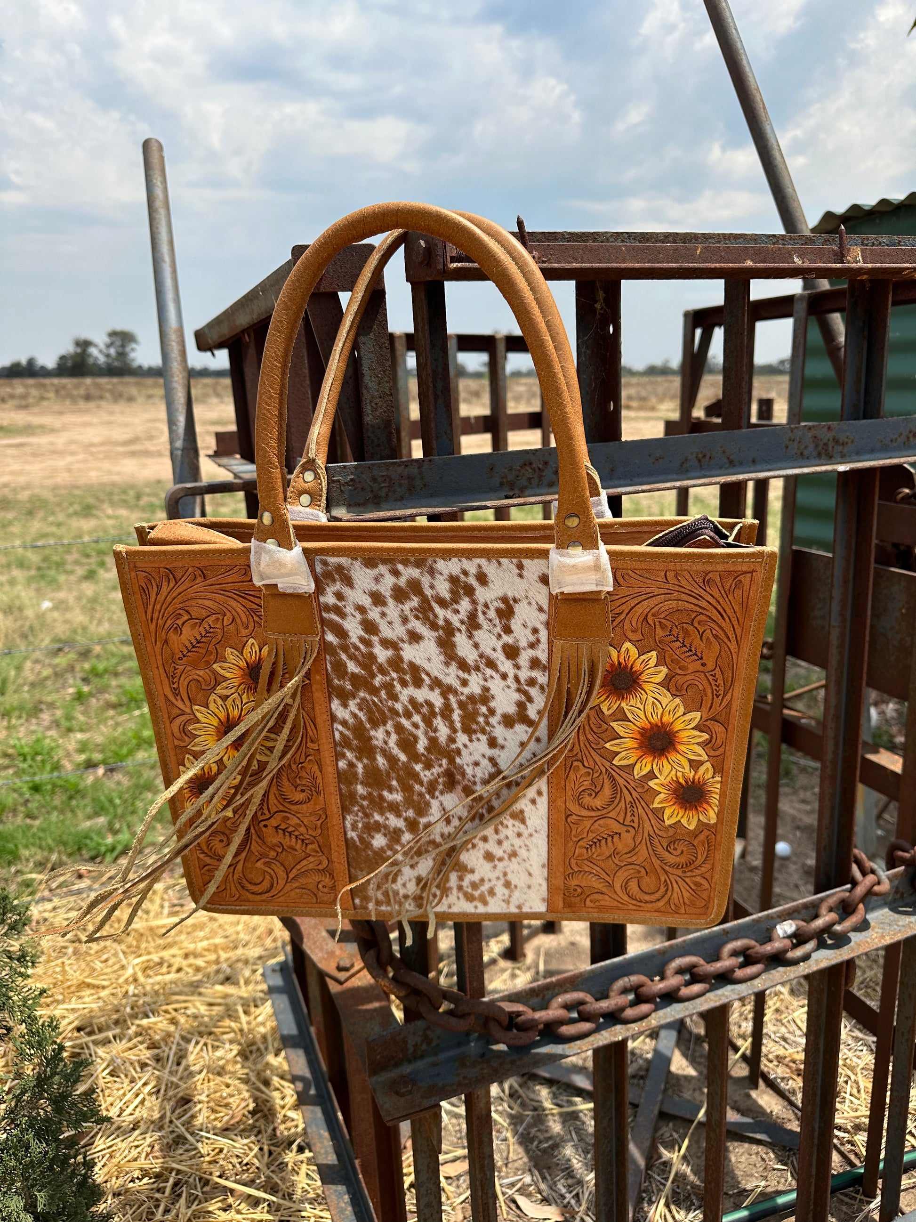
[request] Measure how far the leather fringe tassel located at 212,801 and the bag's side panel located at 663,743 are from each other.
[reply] approximately 29.3 cm
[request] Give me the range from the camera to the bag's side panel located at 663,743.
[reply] approximately 66.5 cm
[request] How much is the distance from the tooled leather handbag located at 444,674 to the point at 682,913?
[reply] approximately 24.0 cm
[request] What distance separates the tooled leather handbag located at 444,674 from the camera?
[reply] approximately 65.4 cm
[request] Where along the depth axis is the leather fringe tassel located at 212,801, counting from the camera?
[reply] approximately 65.8 cm
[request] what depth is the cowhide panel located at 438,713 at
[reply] approximately 66.3 cm
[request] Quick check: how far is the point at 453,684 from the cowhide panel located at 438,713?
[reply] approximately 2.2 cm
